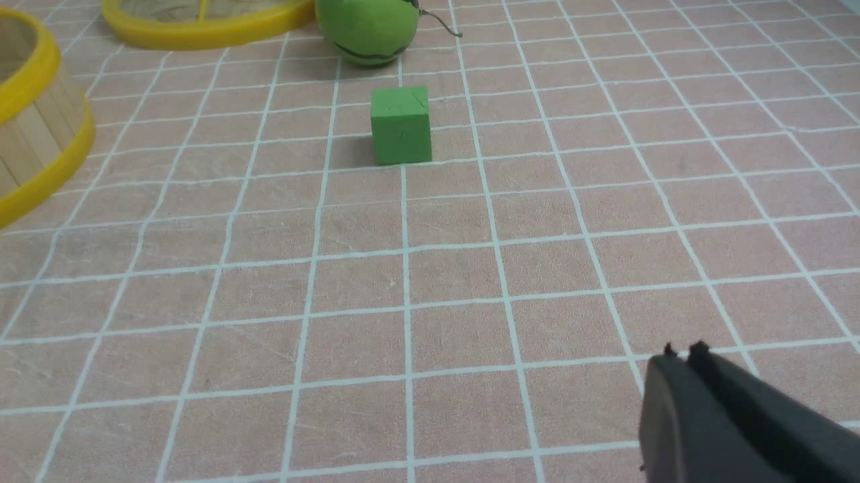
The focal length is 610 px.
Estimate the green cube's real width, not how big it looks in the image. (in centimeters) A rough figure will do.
3
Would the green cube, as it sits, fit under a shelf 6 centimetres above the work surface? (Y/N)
Y
